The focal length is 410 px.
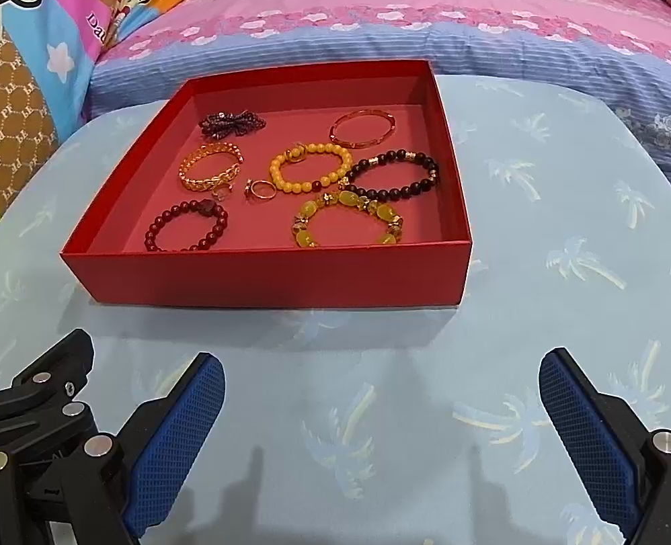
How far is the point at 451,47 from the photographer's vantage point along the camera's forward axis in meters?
0.43

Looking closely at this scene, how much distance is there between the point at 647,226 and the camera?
24.3 centimetres

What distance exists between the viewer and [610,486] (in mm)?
65

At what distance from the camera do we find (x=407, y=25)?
459mm

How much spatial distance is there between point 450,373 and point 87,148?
1.499 ft

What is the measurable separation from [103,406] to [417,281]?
194 mm

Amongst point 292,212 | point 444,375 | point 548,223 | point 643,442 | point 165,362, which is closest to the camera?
point 643,442

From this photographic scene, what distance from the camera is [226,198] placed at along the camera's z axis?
311 millimetres

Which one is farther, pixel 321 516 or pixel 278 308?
pixel 278 308

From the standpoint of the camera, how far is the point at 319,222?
0.922 ft

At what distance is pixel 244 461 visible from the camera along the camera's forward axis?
7.28 inches

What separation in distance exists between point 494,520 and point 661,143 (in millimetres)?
529

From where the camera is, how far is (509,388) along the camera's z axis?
0.623 ft

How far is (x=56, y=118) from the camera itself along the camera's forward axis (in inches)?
17.04

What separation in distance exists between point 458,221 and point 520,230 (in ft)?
0.23

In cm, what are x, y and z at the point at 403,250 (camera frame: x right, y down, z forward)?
(3.1, -1.0, 19.0)

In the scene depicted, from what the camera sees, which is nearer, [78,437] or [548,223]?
[78,437]

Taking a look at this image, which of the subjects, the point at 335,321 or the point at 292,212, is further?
the point at 292,212

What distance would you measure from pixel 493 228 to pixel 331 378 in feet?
0.47

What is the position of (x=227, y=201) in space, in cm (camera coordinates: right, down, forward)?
(-8.3, -5.3, 30.8)

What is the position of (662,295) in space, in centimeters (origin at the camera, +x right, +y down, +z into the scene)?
(20.6, 1.8, 20.5)

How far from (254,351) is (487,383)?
0.12 meters

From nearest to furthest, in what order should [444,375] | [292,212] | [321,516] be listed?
[321,516] < [444,375] < [292,212]
